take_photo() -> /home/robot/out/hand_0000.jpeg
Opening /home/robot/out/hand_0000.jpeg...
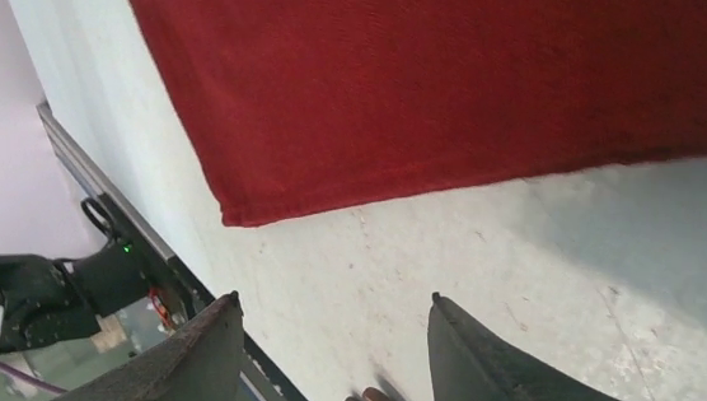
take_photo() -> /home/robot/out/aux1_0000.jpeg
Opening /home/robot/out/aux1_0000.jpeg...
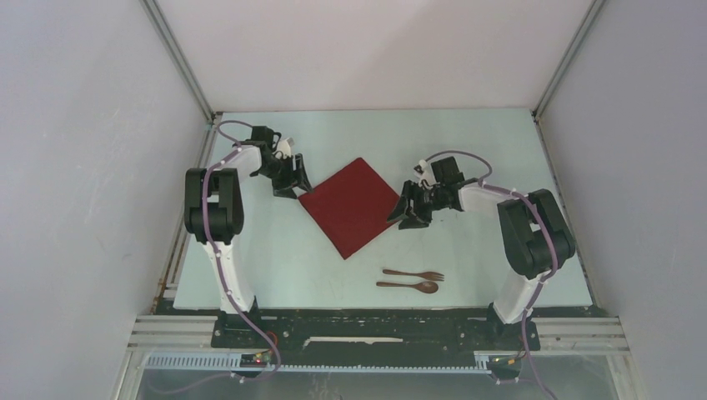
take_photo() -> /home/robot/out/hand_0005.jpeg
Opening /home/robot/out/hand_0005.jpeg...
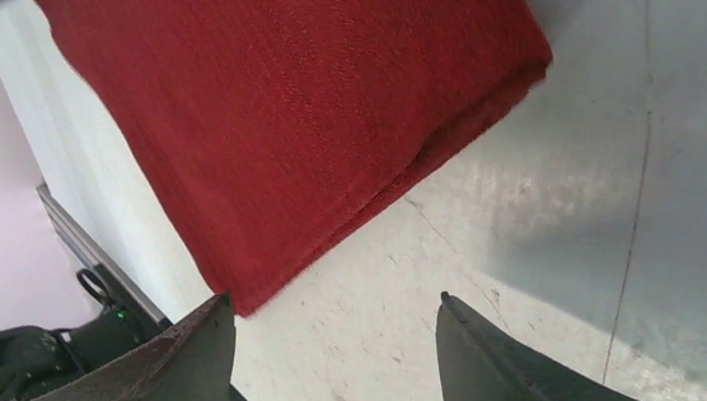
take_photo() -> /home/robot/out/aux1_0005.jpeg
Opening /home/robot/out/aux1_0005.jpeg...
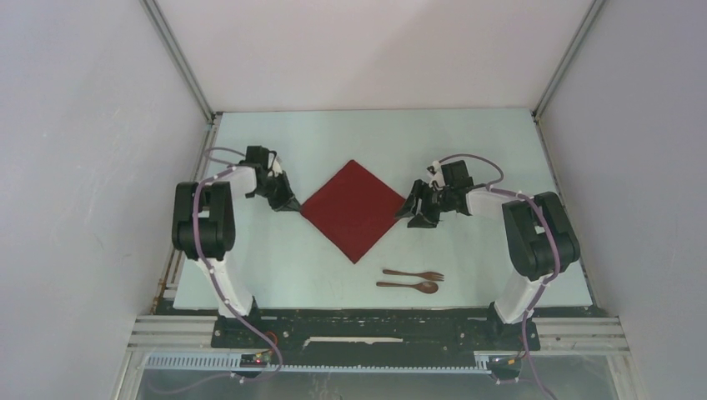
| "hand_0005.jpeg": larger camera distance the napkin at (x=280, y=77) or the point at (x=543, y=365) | the napkin at (x=280, y=77) |
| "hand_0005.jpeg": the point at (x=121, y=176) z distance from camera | 40.1cm |
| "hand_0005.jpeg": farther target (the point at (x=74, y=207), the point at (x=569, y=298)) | the point at (x=74, y=207) |
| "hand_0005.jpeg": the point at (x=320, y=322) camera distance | 24.8cm |
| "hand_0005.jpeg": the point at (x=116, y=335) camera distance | 53.4cm |
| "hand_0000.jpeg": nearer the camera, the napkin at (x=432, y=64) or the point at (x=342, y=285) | the napkin at (x=432, y=64) |
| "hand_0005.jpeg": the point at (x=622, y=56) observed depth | 10.5cm |
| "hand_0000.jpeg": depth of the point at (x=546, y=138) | 13.0cm |
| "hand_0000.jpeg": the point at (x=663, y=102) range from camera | 10.7cm |
